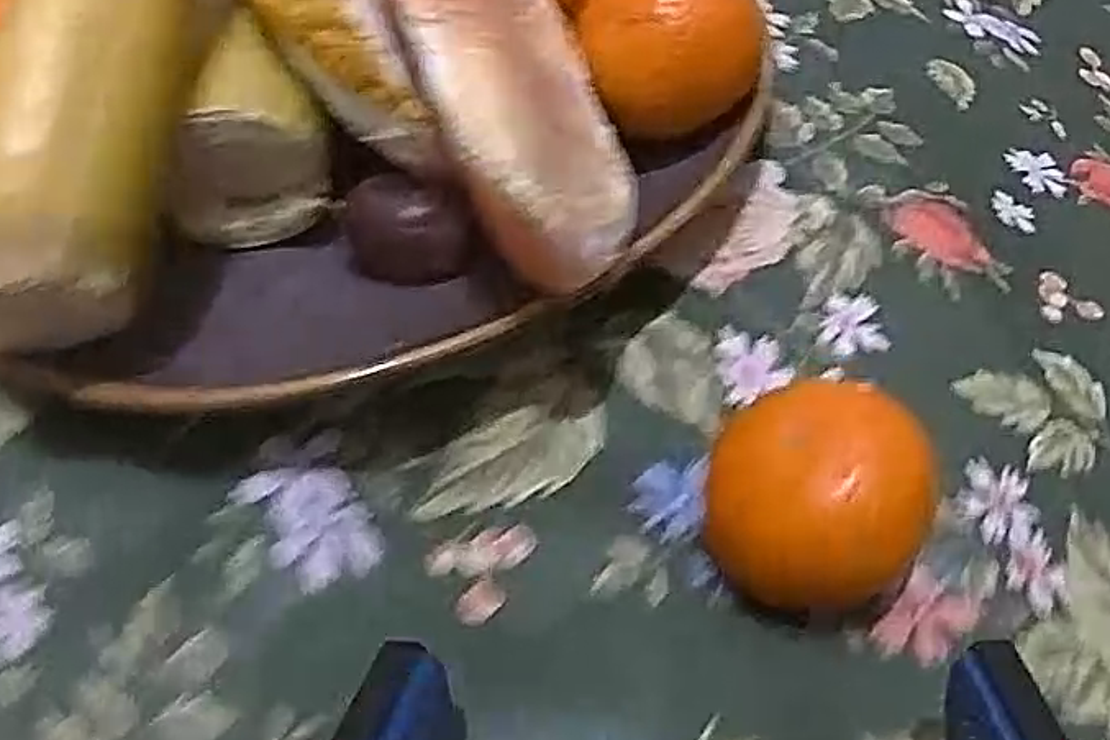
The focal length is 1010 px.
- Does the dimpled round tangerine have a width below 22mm?
= no
- Where is the dimpled round tangerine relative to the brown plate seen at (307, 348) in the image, left or right?
= right
- For reaching the brown plate seen at (307, 348), does the dimpled round tangerine go up or down in the picture?
= up
